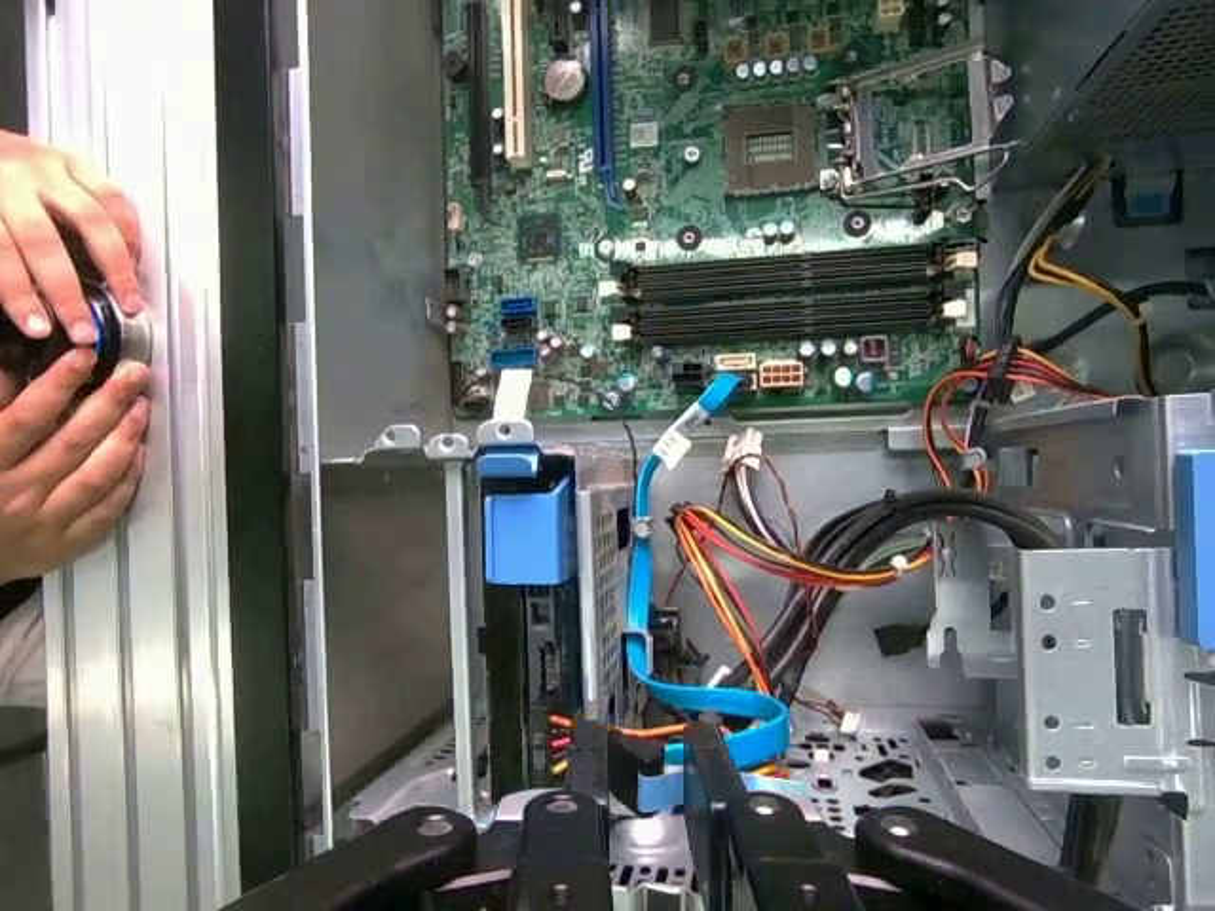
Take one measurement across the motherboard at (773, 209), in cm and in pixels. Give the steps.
True size ≈ 24.5 cm
Edge pixels: (447, 209), (980, 209)
Size in pixels = 980 − 447 = 533 px
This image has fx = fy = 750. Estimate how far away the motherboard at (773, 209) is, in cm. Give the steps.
Depth = focal length × true size / size in pixels = 750 × 24.5 / 533 = 34.5 cm
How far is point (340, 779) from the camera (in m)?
0.254
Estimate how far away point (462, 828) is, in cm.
10.1
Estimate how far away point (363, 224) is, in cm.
30.4
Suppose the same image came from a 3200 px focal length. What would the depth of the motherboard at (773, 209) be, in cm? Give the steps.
Depth = focal length × true size / size in pixels = 3200 × 24.5 / 533 = 147.1 cm
